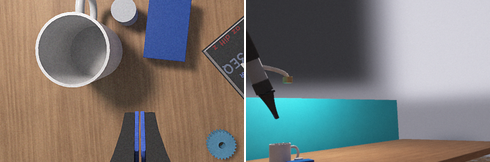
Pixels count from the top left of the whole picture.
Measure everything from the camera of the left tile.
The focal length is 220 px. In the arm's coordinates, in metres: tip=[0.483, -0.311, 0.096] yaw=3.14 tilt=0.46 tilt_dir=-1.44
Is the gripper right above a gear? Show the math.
Gear: pixel (223, 148)
Spot straight below the gripper: (147, 80)
Offset right in the image ≈ 0.102 m
Offset up in the image ≈ -0.093 m
Image right, in the arm's axes = (cos(yaw), sin(yaw)) = (cos(3.14), sin(3.14)) = (-1.000, 0.002)
Image up, in the arm's axes = (-sin(yaw), cos(yaw)) = (-0.002, -1.000)
Move = offset right × image right + offset up × image up = 0.102 × (-1.000, 0.002) + (-0.093) × (-0.002, -1.000) = (-0.102, 0.093) m
Target = tip + move = (0.483, -0.311) + (-0.102, 0.093) = (0.381, -0.218) m
Length of the move = √((-0.102)² + 0.093²) = 0.138 m
Lined up (within 0.02 m)? 0.138 ≥ 0.02, so no
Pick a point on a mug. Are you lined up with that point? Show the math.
Mug: pixel (77, 46)
Spot straight below the gripper: (147, 80)
Offset right in the image ≈ -0.100 m
Offset up in the image ≈ 0.050 m
Image right, in the arm's axes = (cos(yaw), sin(yaw)) = (cos(3.14), sin(3.14)) = (-1.000, 0.002)
Image up, in the arm's axes = (-sin(yaw), cos(yaw)) = (-0.002, -1.000)
Move = offset right × image right + offset up × image up = -0.100 × (-1.000, 0.002) + 0.050 × (-0.002, -1.000) = (0.100, -0.050) m
Target = tip + move = (0.483, -0.311) + (0.100, -0.050) = (0.583, -0.361) m
Length of the move = √(0.100² + (-0.050)²) = 0.112 m
Lined up (within 0.02 m)? 0.112 ≥ 0.02, so no
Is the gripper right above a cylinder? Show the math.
Cylinder: pixel (124, 11)
Spot straight below the gripper: (147, 80)
Offset right in the image ≈ -0.028 m
Offset up in the image ≈ 0.092 m
Image right, in the arm's axes = (cos(yaw), sin(yaw)) = (cos(3.14), sin(3.14)) = (-1.000, 0.002)
Image up, in the arm's axes = (-sin(yaw), cos(yaw)) = (-0.002, -1.000)
Move = offset right × image right + offset up × image up = -0.028 × (-1.000, 0.002) + 0.092 × (-0.002, -1.000) = (0.028, -0.092) m
Target = tip + move = (0.483, -0.311) + (0.028, -0.092) = (0.511, -0.403) m
Length of the move = √(0.028² + (-0.092)²) = 0.096 m
Lined up (within 0.02 m)? 0.096 ≥ 0.02, so no
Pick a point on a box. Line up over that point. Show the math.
Box: pixel (167, 27)
Spot straight below the gripper: (147, 80)
Offset right in the image ≈ 0.026 m
Offset up in the image ≈ 0.071 m
Image right, in the arm's axes = (cos(yaw), sin(yaw)) = (cos(3.14), sin(3.14)) = (-1.000, 0.002)
Image up, in the arm's axes = (-sin(yaw), cos(yaw)) = (-0.002, -1.000)
Move = offset right × image right + offset up × image up = 0.026 × (-1.000, 0.002) + 0.071 × (-0.002, -1.000) = (-0.026, -0.071) m
Target = tip + move = (0.483, -0.311) + (-0.026, -0.071) = (0.457, -0.382) m
Length of the move = √((-0.026)² + (-0.071)²) = 0.076 m
Lined up to begin with (within 0.02 m)? 0.076 ≥ 0.02, so no
